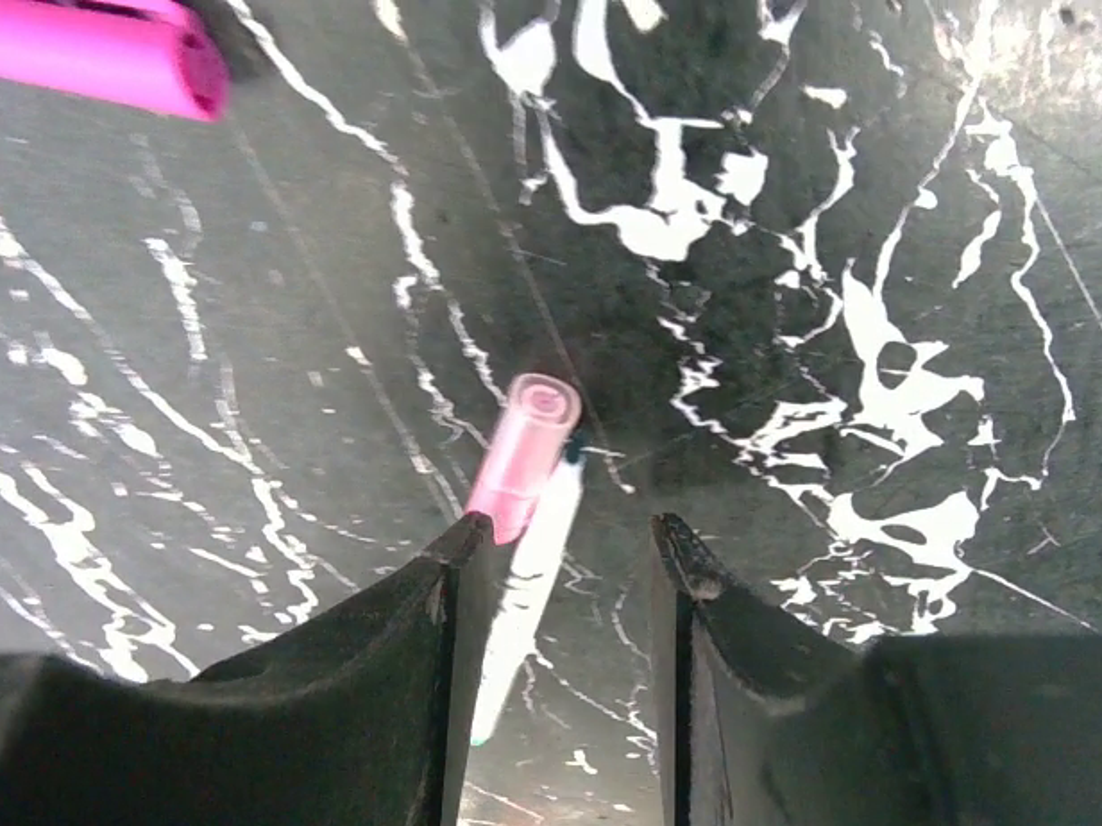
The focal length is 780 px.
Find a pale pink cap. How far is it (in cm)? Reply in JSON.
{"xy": [525, 458], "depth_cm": 14.4}
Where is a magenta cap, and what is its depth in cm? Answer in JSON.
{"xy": [63, 54], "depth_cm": 10.5}
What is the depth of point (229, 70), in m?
0.113
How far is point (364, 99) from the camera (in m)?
0.113
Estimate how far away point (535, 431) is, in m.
0.140
